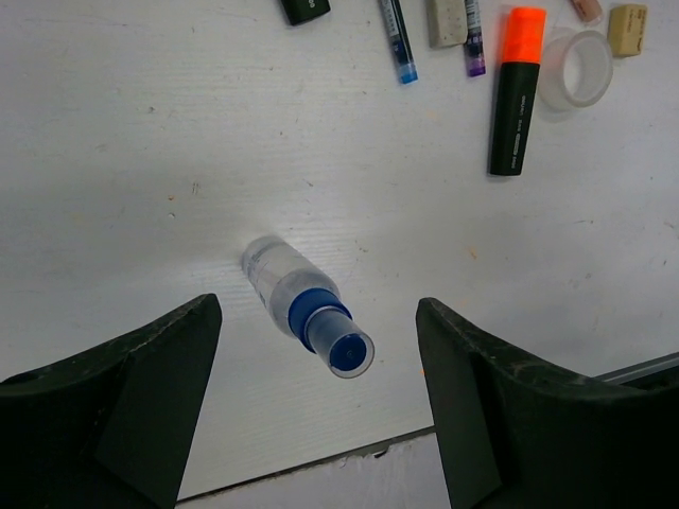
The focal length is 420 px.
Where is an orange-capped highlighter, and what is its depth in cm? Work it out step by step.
Location: (520, 69)
Opposite edges: (498, 89), (533, 94)
Apparent span = √((533 − 498)² + (94 − 89)²) = 35 px
Actual span ≈ 2.4 cm
Distance from the camera = focal length × actual span ÷ apparent span = 420 × 2.4 ÷ 35 = 28.8 cm
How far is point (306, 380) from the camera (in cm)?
28.7
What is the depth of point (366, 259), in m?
0.280
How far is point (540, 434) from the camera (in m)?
0.061
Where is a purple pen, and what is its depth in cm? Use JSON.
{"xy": [474, 39], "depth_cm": 26.1}
